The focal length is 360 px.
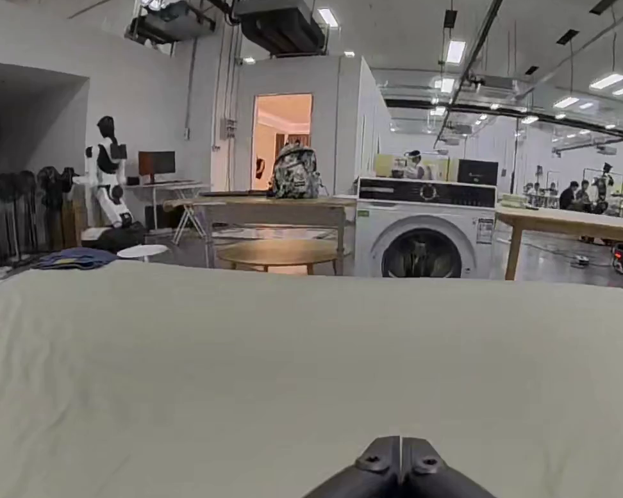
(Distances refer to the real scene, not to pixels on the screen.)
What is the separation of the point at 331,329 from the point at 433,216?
3.044 ft

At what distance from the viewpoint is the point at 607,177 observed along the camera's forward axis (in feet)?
15.781

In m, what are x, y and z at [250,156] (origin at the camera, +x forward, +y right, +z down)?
(6.819, -1.188, -1.737)

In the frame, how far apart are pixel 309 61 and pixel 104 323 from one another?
21.658 feet

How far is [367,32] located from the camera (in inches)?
321.06

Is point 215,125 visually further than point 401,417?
Yes

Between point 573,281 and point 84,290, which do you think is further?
point 573,281

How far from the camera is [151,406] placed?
0.432 meters

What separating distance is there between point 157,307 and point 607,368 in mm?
904

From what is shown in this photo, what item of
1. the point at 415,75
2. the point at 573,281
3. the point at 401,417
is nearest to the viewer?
the point at 401,417

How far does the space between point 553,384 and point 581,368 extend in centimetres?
8.6

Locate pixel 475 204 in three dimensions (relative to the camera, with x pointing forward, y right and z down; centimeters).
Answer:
(137.5, 65.9, -19.1)

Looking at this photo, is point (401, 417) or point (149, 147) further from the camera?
point (149, 147)

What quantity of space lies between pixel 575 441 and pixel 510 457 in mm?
92

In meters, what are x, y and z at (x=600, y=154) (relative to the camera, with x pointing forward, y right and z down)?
(6.307, 6.378, -2.363)

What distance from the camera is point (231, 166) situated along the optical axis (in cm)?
685.5

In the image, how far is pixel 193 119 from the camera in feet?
20.113

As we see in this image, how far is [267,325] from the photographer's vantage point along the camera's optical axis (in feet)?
2.284

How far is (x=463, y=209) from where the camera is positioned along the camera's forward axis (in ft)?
4.546

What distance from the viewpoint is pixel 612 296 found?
0.780 metres

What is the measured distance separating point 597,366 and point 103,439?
0.731 metres

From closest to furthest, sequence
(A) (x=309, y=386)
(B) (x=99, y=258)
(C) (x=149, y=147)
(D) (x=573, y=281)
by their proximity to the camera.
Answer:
(A) (x=309, y=386), (B) (x=99, y=258), (D) (x=573, y=281), (C) (x=149, y=147)

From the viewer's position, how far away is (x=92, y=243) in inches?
139.88
